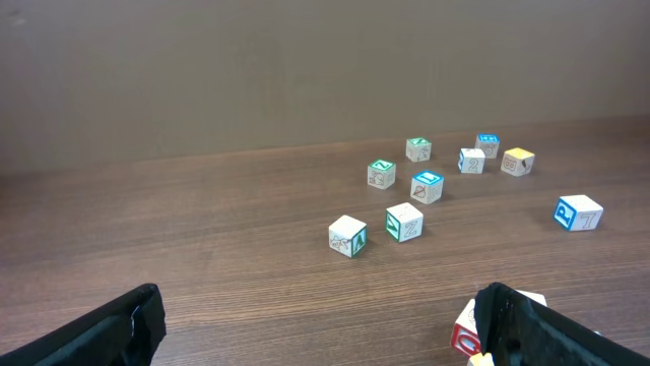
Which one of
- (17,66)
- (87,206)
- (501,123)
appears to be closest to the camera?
(87,206)

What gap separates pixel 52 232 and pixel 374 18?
55.4 cm

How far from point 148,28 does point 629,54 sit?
84.5 cm

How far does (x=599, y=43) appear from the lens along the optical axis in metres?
0.593

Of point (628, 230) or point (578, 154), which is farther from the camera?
point (578, 154)

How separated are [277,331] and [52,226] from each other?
365 millimetres

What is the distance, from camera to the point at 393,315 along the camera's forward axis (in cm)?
28.5

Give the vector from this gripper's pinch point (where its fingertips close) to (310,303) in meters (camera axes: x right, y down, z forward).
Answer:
(-0.014, 0.076, 0.207)

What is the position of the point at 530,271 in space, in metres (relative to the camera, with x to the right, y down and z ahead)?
(0.200, 0.086, 0.321)

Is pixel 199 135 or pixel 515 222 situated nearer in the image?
pixel 515 222

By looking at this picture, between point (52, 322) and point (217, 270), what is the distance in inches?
5.86

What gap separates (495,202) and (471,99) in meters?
0.272

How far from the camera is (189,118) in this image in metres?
0.575

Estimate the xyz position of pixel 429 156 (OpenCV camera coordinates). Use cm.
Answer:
(16.8, -4.5, 54.1)

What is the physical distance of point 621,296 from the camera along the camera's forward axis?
0.291 m

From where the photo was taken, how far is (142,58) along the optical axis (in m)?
0.518

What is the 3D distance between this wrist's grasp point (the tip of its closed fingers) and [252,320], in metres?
0.221

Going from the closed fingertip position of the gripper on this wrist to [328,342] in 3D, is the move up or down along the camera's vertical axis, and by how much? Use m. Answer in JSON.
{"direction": "down", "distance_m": 0.095}

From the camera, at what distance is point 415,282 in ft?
1.041

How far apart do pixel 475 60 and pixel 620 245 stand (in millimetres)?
374

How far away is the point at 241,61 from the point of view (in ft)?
1.766

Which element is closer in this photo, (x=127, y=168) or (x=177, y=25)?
(x=177, y=25)

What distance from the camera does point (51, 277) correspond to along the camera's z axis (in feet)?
1.147

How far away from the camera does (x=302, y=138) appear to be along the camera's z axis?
2.028 feet

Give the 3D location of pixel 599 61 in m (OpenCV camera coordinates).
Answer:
(0.512, -0.229, 0.611)

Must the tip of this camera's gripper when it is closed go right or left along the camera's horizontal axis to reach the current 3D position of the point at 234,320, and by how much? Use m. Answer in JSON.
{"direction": "left", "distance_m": 0.080}

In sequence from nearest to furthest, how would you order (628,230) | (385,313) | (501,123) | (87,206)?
(385,313) < (628,230) < (87,206) < (501,123)
